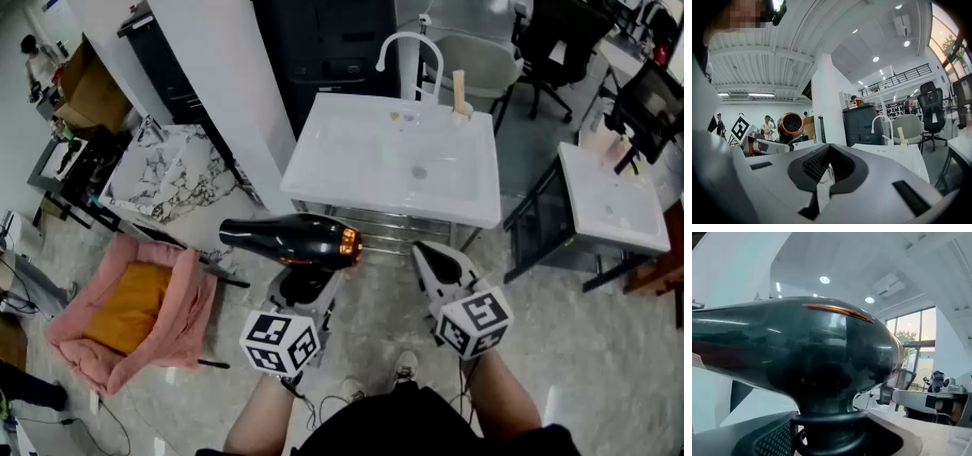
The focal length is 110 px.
Q: Looking at this photo, what's the depth of the hair dryer at (778,345)?
A: Looks like 6.8cm.
Q: Looking at this photo, what's the depth of the spot at (870,342)?
A: Looks like 8.3cm.
Q: Looking at this photo, what's the depth of the spot at (760,374)?
A: Looks like 7.2cm.
Q: Looking at this photo, what's the depth of the spot at (907,287)?
A: Looks like 457.5cm.
